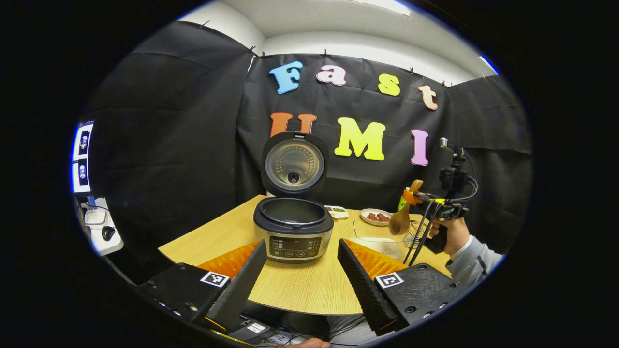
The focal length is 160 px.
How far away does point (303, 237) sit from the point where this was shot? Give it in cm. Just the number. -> 31.9
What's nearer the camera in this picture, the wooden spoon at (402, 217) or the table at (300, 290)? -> table
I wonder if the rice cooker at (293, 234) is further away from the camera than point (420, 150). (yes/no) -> no
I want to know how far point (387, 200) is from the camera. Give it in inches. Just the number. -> 38.3
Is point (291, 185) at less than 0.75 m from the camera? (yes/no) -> yes
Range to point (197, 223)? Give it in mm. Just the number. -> 733
